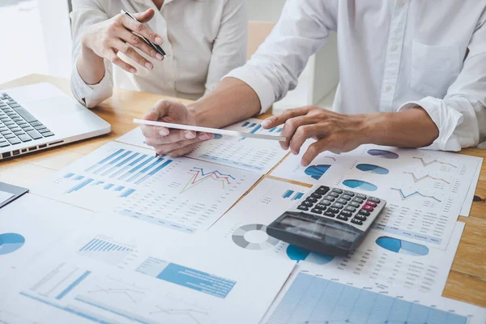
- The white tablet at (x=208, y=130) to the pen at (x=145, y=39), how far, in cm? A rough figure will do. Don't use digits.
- Twenty-three centimetres.
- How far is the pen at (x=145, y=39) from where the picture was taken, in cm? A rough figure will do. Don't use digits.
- One hundred twenty-four centimetres.
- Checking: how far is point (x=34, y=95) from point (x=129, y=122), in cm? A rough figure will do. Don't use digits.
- Twenty-one centimetres.
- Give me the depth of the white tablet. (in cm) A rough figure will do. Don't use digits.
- One hundred ten centimetres.
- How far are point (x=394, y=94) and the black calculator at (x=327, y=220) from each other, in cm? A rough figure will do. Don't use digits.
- Fifty-eight centimetres.
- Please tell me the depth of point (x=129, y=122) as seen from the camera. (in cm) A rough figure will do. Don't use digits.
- One hundred thirty-six centimetres.
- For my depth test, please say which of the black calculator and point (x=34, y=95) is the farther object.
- Point (x=34, y=95).
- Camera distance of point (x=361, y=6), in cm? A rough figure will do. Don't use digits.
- One hundred forty-eight centimetres.
